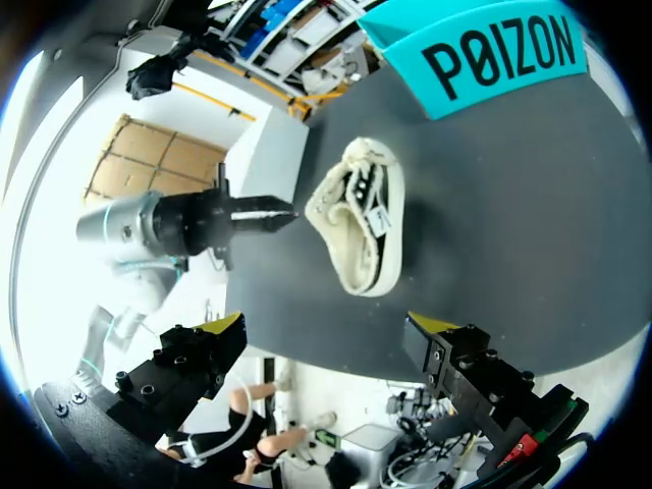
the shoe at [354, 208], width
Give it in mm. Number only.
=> 131
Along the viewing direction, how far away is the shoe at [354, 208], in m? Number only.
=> 0.254
